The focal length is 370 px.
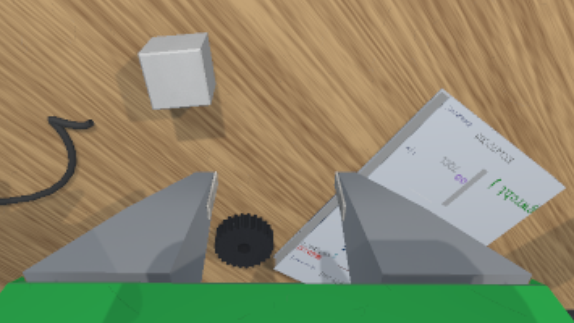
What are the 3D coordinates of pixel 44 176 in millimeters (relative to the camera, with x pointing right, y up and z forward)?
(-206, -12, 311)

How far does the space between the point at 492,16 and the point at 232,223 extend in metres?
0.264

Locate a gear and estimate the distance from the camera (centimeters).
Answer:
[244,233], 33.9 centimeters

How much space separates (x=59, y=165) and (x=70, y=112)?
0.179 feet

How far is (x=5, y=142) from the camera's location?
11.43 inches

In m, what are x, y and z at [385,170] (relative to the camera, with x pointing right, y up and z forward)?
(0.081, -0.006, 0.312)

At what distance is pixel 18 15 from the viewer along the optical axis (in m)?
0.237

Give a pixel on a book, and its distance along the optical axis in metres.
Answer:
[435, 176], 0.320 metres

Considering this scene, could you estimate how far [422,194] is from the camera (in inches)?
13.00

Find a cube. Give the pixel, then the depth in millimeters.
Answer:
[178, 71], 228 millimeters

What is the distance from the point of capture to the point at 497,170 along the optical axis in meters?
0.320

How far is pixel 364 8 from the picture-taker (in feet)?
0.825

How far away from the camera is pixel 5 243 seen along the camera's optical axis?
13.81 inches

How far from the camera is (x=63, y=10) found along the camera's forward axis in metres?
0.237

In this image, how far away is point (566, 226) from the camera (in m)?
0.388
